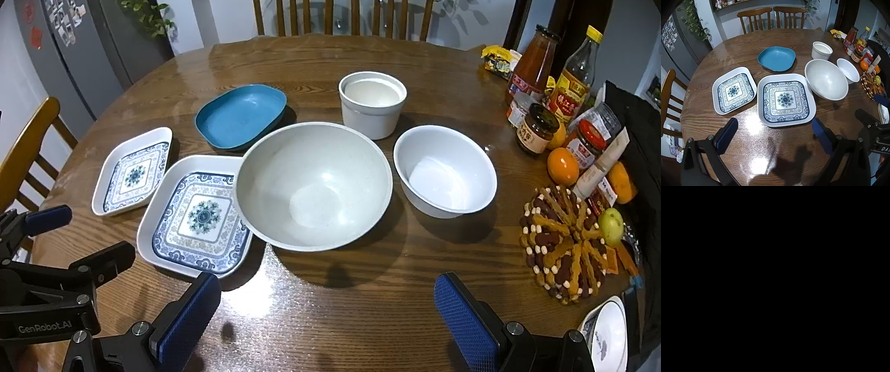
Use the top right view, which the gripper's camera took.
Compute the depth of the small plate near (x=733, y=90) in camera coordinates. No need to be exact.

0.26 meters

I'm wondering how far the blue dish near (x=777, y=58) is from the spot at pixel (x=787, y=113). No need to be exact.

0.21 meters

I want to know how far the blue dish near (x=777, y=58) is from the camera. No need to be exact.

0.31 meters

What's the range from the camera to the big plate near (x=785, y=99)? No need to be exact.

0.24 meters

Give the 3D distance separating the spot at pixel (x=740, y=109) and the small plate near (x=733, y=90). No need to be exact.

0.07 meters

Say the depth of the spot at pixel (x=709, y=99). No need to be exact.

0.25 meters

